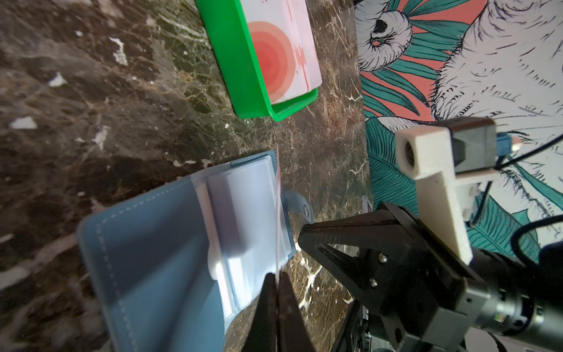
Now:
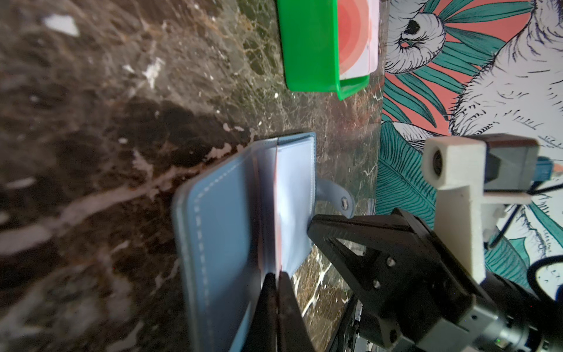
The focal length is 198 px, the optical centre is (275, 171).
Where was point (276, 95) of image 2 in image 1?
[227, 125]
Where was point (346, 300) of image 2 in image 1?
[349, 300]
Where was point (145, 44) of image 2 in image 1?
[92, 118]
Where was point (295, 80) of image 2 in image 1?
[240, 110]
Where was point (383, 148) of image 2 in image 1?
[372, 144]
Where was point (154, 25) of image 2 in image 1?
[98, 103]
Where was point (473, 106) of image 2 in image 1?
[451, 89]
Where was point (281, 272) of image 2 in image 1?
moved
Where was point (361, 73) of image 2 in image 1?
[301, 92]
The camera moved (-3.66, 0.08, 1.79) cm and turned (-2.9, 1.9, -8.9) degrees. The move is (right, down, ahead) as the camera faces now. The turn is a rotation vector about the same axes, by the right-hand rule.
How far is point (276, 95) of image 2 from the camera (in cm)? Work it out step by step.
Same point in image 1: (227, 125)
Lens distortion: small
Corrected for the turn = (227, 125) rotated by (2.9, -1.9, 8.9) degrees = (228, 106)
Shift in x = 228 - 276 = -48 px
Pixels from centre = 228 - 275 = -47 px
Depth = (focal length × move right - pixels from centre × move ahead) / shift = (198 × (-3.66) - (-47) × 1.79) / (-48) = (-724.68 - (-84.13)) / (-48) = -640.55 / (-48) = 13.3 cm
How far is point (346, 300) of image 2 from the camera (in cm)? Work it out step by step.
Same point in image 1: (349, 300)
Lens distortion: small, but non-square pixels can throw off triangulation
Depth by eye ≈ 34.1 cm
